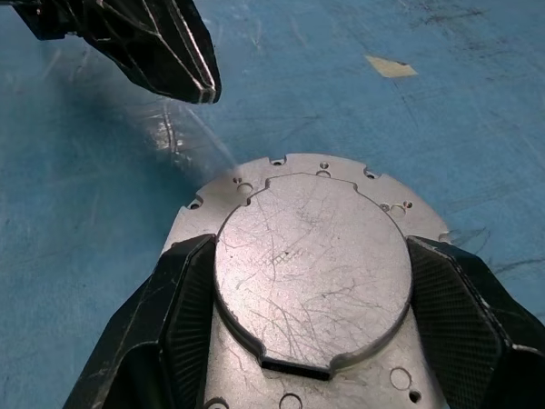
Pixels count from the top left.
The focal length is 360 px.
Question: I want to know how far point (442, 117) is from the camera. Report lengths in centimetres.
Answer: I'd estimate 21.3 centimetres.

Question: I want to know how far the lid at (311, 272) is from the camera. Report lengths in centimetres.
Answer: I'd estimate 8.9 centimetres.

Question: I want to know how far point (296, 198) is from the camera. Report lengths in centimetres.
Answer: I'd estimate 10.5 centimetres.

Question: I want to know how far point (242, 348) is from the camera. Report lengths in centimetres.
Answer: I'd estimate 8.4 centimetres.

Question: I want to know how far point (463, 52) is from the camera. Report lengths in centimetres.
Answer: I'd estimate 26.1 centimetres.

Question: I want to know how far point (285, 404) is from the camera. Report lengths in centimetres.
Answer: I'd estimate 7.6 centimetres.

